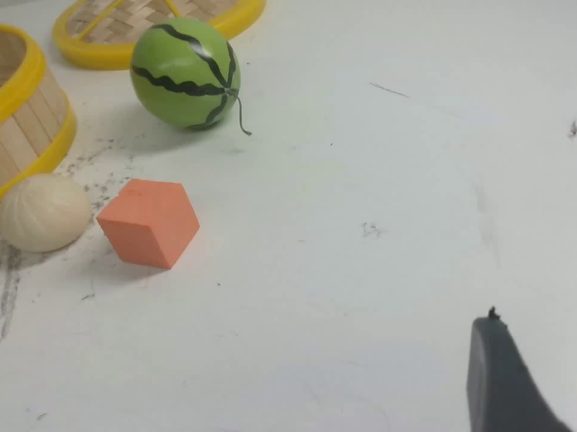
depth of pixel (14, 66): 483 millimetres
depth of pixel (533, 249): 280 millimetres
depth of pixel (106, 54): 523 millimetres
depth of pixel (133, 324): 298 millimetres
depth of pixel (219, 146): 405 millimetres
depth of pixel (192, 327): 288 millimetres
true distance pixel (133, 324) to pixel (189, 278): 38 millimetres
